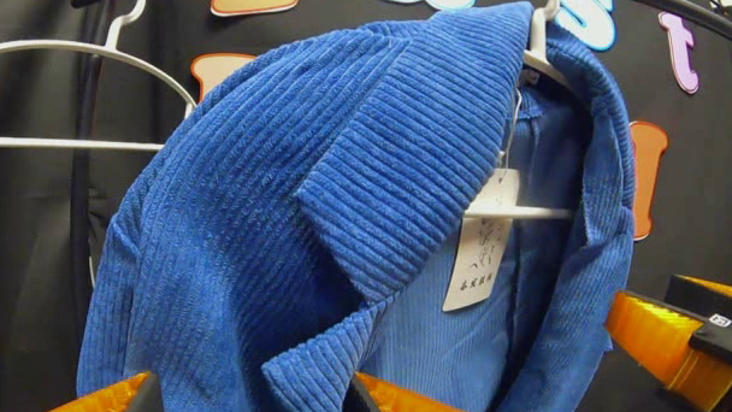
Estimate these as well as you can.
Question: How long would a straight line from the blue corduroy jacket near (332, 234) to the surface at (488, 396) be?
Answer: roughly 229 millimetres

Question: Camera distance of the surface at (161, 40)?
Answer: roughly 617 millimetres

Question: How far into the scene is the blue corduroy jacket near (332, 234), counting from the camera?
Answer: roughly 112 millimetres

Question: Guess how far the surface at (48, 160) is from the lens.
Answer: roughly 558 millimetres

Question: Taking 200 millimetres as the threshold, is the surface at (278, 366) beyond it from the camera?
Answer: no

Question: Using depth, how far is the surface at (278, 366) from the surface at (48, 160)?
Answer: roughly 752 millimetres

